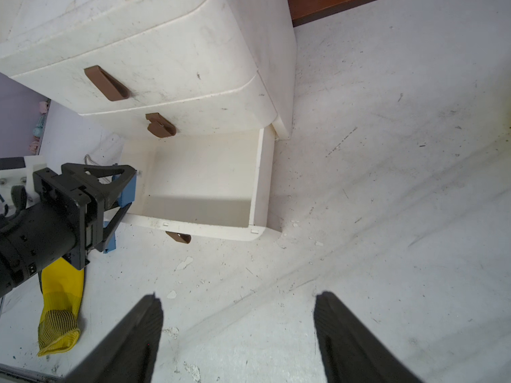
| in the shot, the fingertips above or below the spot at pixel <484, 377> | Above. |
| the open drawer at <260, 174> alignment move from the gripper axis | 0.028 metres to the right; 0.030 metres down. |
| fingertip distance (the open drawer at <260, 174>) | 0.186 metres. |
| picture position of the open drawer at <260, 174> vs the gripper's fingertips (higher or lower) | Higher. |
